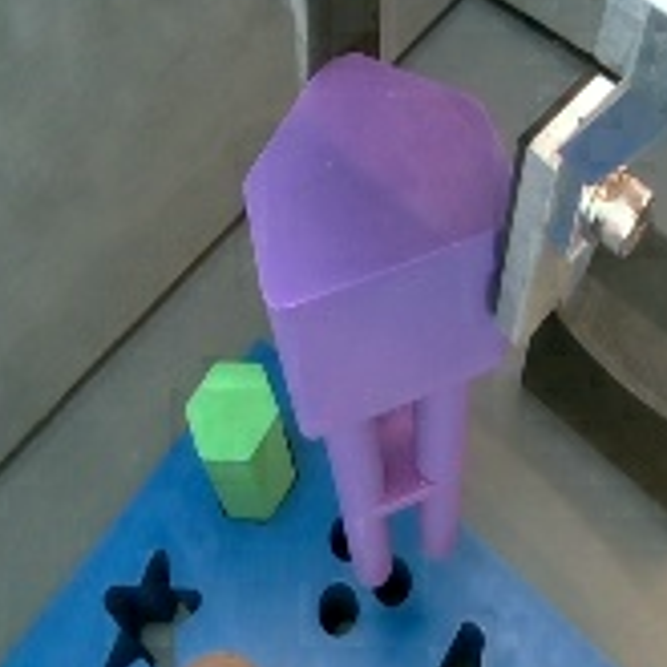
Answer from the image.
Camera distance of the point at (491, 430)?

That's 37.5 cm.

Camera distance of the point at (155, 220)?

That's 42.8 cm.

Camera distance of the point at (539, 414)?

That's 37.7 cm.

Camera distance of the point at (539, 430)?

That's 37.2 cm.

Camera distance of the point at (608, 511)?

That's 34.7 cm.

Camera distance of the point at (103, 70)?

That's 40.8 cm.

